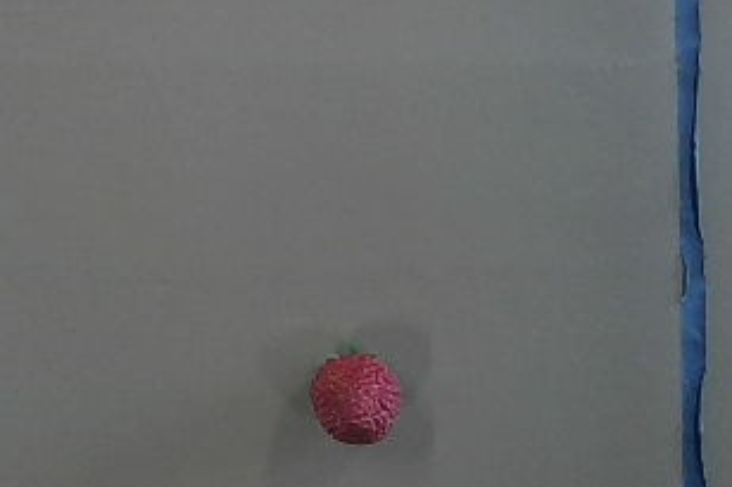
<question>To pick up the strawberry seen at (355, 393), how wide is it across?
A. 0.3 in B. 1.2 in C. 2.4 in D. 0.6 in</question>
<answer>B</answer>
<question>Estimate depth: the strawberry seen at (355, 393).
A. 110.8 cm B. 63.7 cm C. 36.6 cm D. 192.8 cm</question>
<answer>C</answer>
